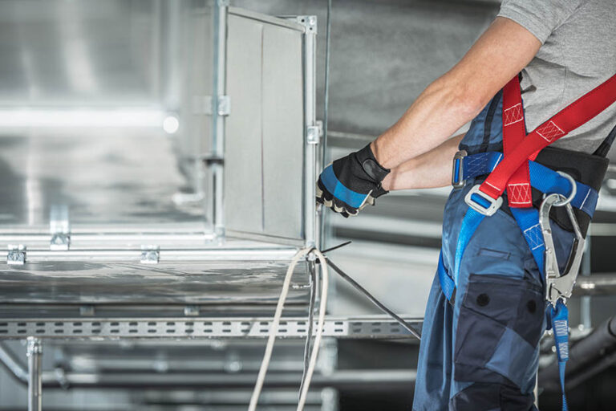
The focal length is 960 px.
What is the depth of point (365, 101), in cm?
290.9
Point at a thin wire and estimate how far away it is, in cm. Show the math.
Position in the image: (310, 323)
Edges: (297, 394), (314, 264)
Span in pixels = sqrt((314 - 297)**2 + (394 - 264)**2) = 131 px
Real span ~ 28.4 cm
Depth = focal length * real span / span in pixels = 960 * 28.4 / 131 = 208.1 cm
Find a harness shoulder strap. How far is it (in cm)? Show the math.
Position in the image: (512, 141)
Edges: (511, 80), (520, 207)
Span in pixels = sqrt((520 - 511)**2 + (207 - 80)**2) = 127 px
Real span ~ 26.2 cm
Depth = focal length * real span / span in pixels = 960 * 26.2 / 127 = 198.0 cm
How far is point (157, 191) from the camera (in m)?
1.733
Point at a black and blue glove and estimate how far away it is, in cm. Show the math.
Position in the image: (351, 182)
Edges: (321, 203), (378, 164)
Span in pixels = sqrt((378 - 321)**2 + (203 - 164)**2) = 69 px
Real span ~ 15.9 cm
Depth = focal length * real span / span in pixels = 960 * 15.9 / 69 = 221.2 cm
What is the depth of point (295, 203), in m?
2.078
